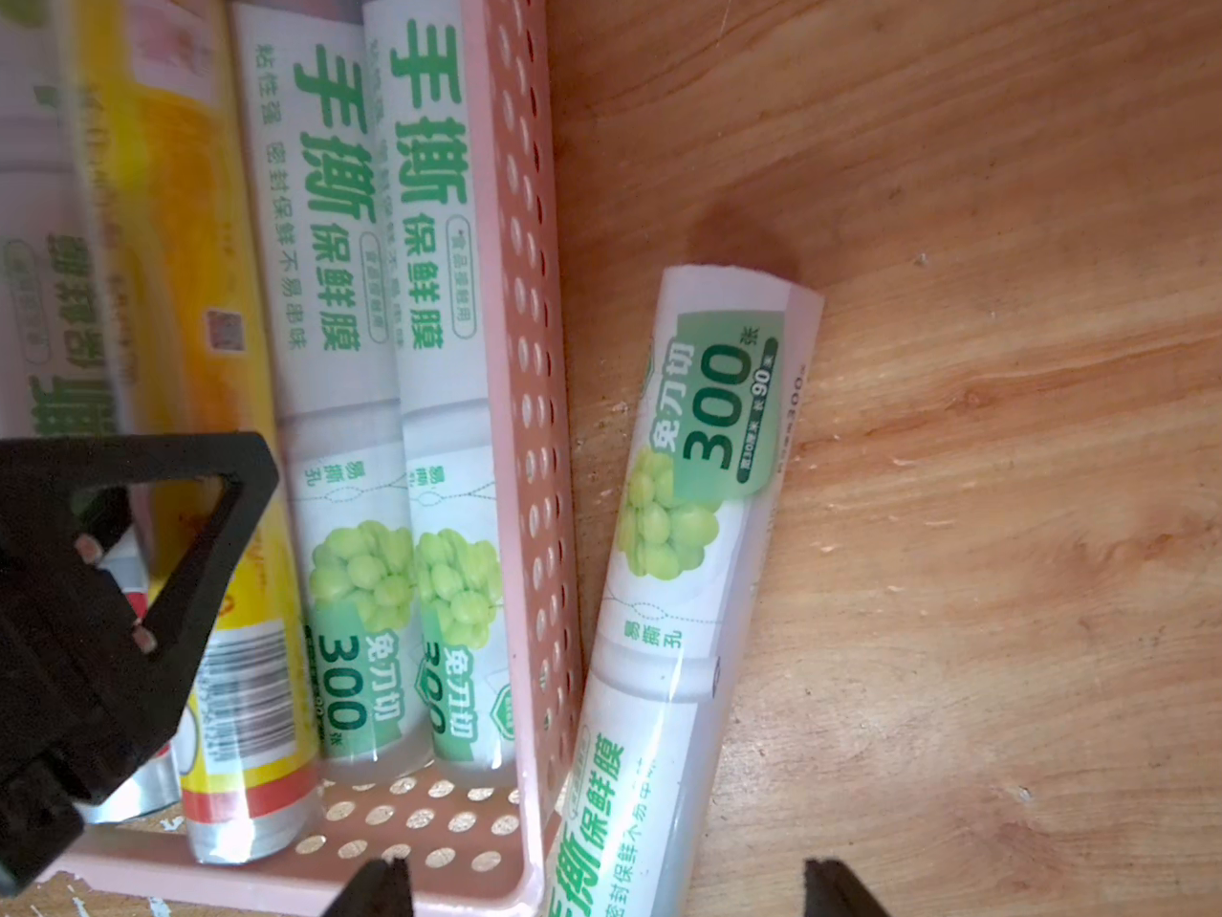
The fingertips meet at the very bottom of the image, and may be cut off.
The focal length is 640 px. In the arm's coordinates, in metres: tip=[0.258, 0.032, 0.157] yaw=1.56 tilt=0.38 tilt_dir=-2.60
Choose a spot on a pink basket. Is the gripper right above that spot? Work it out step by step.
Pink basket: pixel (475, 833)
Going straight down, the gripper lands at: (692, 670)
Gap right in the image ~ -0.066 m
Gap up in the image ~ -0.053 m
Image right, in the arm's axes = (cos(yaw), sin(yaw)) = (cos(1.56), sin(1.56)) = (0.011, 1.000)
Image up, in the arm's axes = (-sin(yaw), cos(yaw)) = (-1.000, 0.011)
Move = gap right * image right + gap up * image up = -0.066 * (0.011, 1.000) + (-0.053) * (-1.000, 0.011) = (0.052, -0.067) m
New position = tip + move = (0.258, 0.032) + (0.052, -0.067) = (0.310, -0.035) m
Distance to move = sqrt(0.052**2 + (-0.067)**2) = 0.085 m
Lined up (within 0.02 m)? 0.085 >= 0.02, so no
